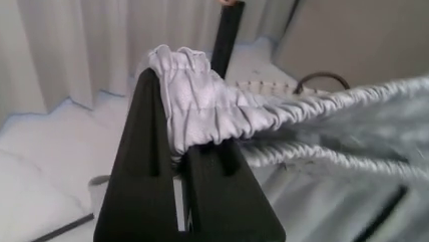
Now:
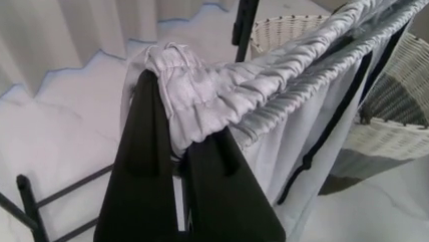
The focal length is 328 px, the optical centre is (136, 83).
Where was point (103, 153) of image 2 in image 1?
[62, 210]
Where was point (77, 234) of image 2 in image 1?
out of view
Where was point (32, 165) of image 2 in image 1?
out of view
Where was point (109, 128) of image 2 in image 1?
[69, 183]
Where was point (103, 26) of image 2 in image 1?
[74, 76]
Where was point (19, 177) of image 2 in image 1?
out of view
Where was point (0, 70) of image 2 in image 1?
out of view
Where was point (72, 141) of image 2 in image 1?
[27, 195]
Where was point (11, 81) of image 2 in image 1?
out of view
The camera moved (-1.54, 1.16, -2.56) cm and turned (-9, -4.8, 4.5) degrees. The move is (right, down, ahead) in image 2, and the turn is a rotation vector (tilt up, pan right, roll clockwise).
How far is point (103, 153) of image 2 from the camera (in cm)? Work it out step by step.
In image 1: (62, 210)
Lens distortion: small
Corrected for the turn = (62, 210) rotated by (9, 4.8, -4.5) degrees = (101, 156)
Shift in y = 156 - 153 = 3 px, too small to triangulate
Depth ≈ 118.6 cm
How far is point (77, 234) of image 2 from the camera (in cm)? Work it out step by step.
In image 1: out of view, so can't triangulate
Depth ≈ 100.4 cm
